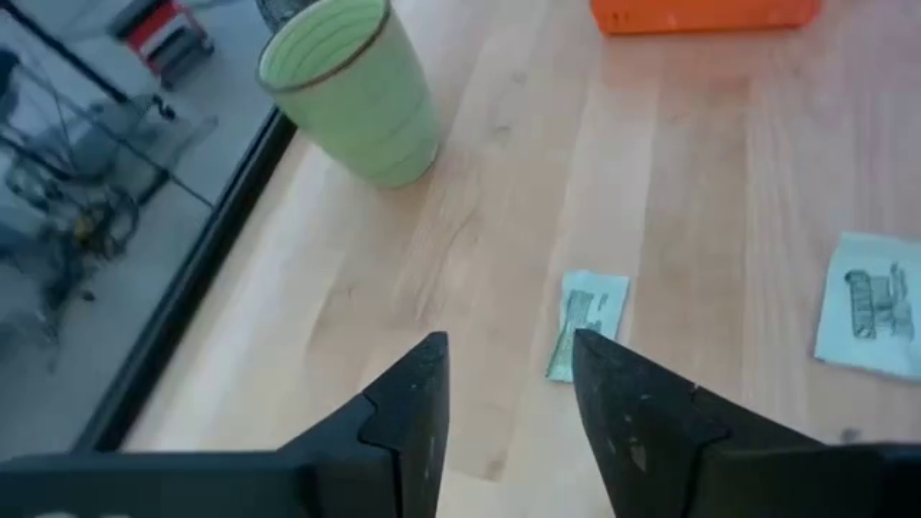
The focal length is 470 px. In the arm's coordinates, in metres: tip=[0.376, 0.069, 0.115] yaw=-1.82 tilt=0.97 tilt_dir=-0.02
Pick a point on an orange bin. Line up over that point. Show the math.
Orange bin: at (619, 22)
Where the gripper would land: (574, 450)
Offset right in the picture ≈ 0.068 m
Offset up in the picture ≈ 0.268 m
Picture right, in the arm's axes = (cos(yaw), sin(yaw)) = (cos(-1.82), sin(-1.82)) = (-0.247, -0.969)
Picture up, in the arm's axes = (-sin(yaw), cos(yaw)) = (0.969, -0.247)
Move = offset right × picture right + offset up × picture up = 0.068 × (-0.247, -0.969) + 0.268 × (0.969, -0.247) = (0.243, -0.132) m
Target = tip + move = (0.376, 0.069) + (0.243, -0.132) = (0.619, -0.063) m
Distance to move = √(0.243² + (-0.132)²) = 0.277 m
Lined up before moving (within 0.02 m)? 0.277 ≥ 0.02, so no
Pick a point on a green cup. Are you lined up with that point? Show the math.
Green cup: at (340, 71)
Where the gripper would land: (574, 450)
Offset right in the picture ≈ -0.084 m
Offset up in the picture ≈ 0.171 m
Picture right, in the arm's axes = (cos(yaw), sin(yaw)) = (cos(-1.82), sin(-1.82)) = (-0.247, -0.969)
Picture up, in the arm's axes = (-sin(yaw), cos(yaw)) = (0.969, -0.247)
Move = offset right × picture right + offset up × picture up = -0.084 × (-0.247, -0.969) + 0.171 × (0.969, -0.247) = (0.186, 0.039) m
Target = tip + move = (0.376, 0.069) + (0.186, 0.039) = (0.562, 0.108) m
Distance to move = √(0.186² + 0.039²) = 0.190 m
Lined up (within 0.02 m)? 0.190 ≥ 0.02, so no
